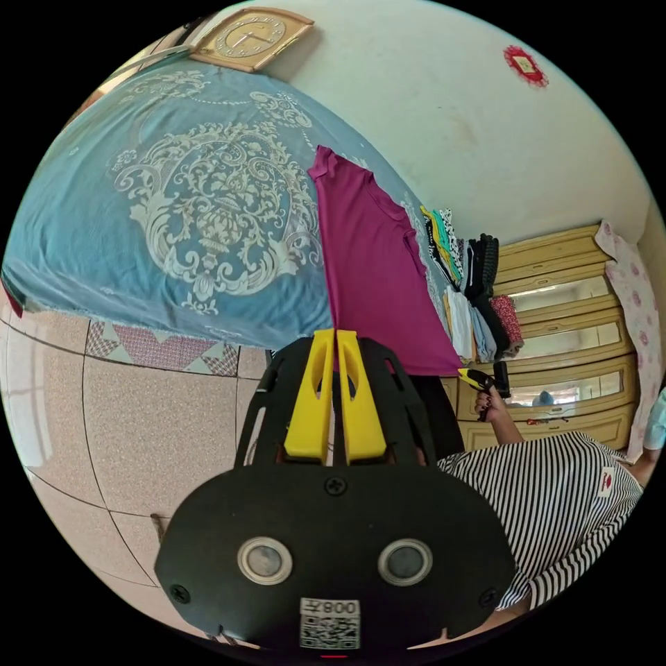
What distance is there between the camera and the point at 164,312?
21.5cm

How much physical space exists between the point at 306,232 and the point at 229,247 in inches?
5.98

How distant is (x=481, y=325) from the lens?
104.3cm

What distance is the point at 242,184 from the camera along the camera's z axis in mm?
238

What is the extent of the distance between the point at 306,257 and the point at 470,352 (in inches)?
42.15

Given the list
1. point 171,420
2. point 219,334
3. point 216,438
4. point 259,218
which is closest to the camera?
point 259,218

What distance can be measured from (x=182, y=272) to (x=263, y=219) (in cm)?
15.4

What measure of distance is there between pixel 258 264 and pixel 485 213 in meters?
1.566

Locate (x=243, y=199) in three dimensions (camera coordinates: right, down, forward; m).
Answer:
(-0.144, -0.220, 0.240)

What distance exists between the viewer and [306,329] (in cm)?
33.5

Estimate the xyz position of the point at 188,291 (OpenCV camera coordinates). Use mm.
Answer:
(-183, -60, 198)

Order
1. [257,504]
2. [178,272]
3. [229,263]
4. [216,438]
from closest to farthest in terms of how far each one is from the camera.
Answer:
[257,504], [178,272], [229,263], [216,438]

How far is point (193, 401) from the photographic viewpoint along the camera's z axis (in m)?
0.558

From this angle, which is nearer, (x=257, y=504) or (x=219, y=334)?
(x=257, y=504)

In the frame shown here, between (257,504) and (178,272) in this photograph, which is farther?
(178,272)

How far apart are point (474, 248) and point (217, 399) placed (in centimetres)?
165.6

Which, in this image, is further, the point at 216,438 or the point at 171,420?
the point at 216,438

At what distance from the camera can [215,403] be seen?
2.009 ft

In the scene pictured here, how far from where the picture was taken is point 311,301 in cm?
30.8

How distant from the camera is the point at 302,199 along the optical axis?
327mm

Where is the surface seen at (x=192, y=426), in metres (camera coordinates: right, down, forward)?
(-0.508, 0.309, 0.542)

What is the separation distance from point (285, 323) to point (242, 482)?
27.5 centimetres

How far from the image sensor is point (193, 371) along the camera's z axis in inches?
22.49
